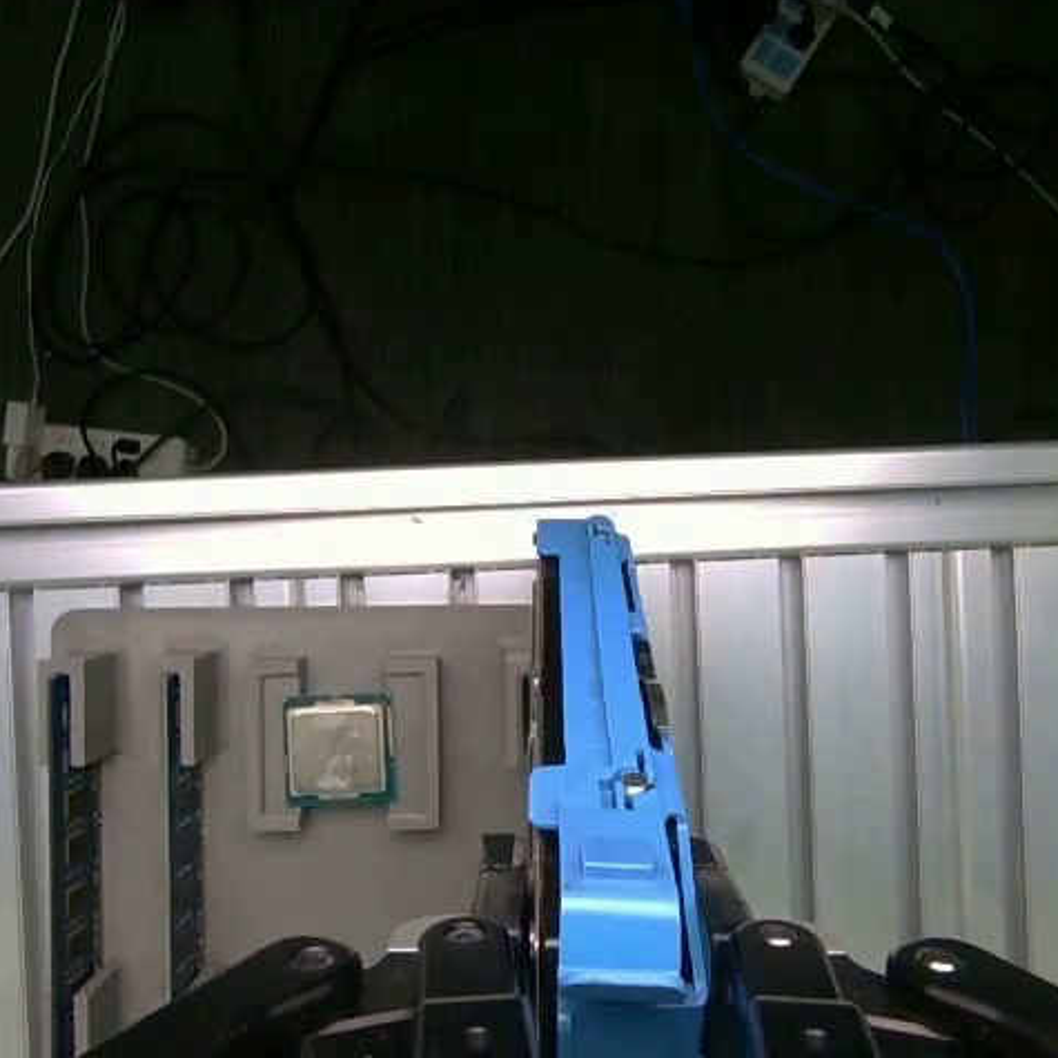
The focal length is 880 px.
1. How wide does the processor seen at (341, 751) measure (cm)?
approximately 3.6 centimetres
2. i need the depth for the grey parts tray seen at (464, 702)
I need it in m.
approximately 0.312 metres
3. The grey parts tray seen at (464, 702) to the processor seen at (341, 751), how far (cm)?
approximately 4.5 centimetres
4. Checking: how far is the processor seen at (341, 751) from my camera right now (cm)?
approximately 29.9 centimetres
